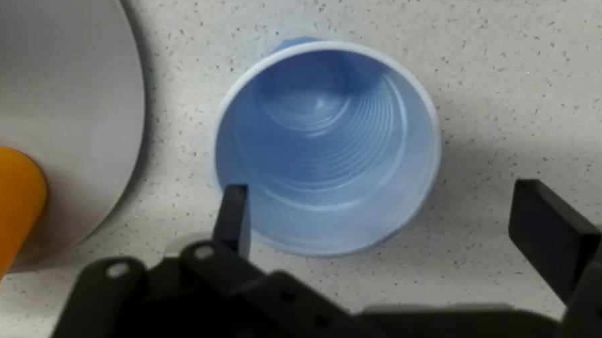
depth separation the spot at pixel (367,186) to the spot at pixel (428,5) ... 1.9 inches
camera depth of the spot at pixel (321,23) ... 11.2 inches
the spot at pixel (327,67) depth estimate ... 11.5 inches
depth of the spot at pixel (337,132) ... 11.2 inches
Distance (the spot at pixel (321,23), the spot at pixel (327,67)) ... 1.0 inches
the spot at pixel (428,5)–the spot at pixel (367,186) distance ... 4.8 inches
depth reading for the spot at pixel (337,37) ... 11.3 inches
